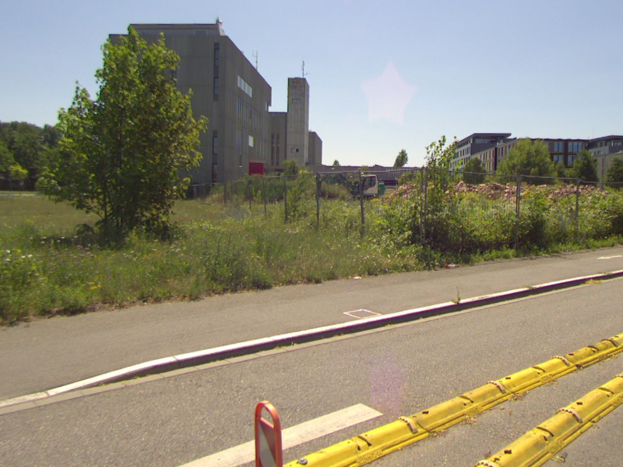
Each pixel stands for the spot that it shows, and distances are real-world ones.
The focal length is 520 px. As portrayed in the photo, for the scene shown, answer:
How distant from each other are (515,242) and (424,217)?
3408 mm

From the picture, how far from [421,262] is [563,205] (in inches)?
418

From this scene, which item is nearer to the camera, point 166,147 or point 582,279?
point 582,279

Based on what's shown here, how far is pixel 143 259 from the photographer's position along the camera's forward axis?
28.9ft

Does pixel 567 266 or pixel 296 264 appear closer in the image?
pixel 296 264

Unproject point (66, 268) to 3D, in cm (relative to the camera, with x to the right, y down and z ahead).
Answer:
(-333, 44, 742)

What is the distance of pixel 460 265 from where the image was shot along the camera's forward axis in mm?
10587

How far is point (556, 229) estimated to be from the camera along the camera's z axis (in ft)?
47.6

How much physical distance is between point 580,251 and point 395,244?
5.99 m

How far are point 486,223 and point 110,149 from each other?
9.66 metres

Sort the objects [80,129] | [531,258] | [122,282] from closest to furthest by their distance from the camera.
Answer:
1. [122,282]
2. [531,258]
3. [80,129]

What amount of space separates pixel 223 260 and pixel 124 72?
7.50 metres

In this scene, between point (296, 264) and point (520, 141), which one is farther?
point (520, 141)

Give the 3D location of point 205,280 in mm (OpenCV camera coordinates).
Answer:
(-1512, 646, 7730)

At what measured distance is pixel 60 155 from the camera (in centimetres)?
1387

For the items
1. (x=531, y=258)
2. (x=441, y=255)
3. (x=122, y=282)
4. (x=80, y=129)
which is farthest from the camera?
(x=80, y=129)

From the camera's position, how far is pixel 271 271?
27.1 ft

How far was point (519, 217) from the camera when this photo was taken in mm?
12756

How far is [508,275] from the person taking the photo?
944 cm

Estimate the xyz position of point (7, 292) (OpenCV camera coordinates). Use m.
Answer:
(-3.41, 0.63, 6.20)

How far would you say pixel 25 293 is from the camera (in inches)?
248

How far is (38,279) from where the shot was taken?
7.09 metres

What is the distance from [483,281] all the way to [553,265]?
3101 mm
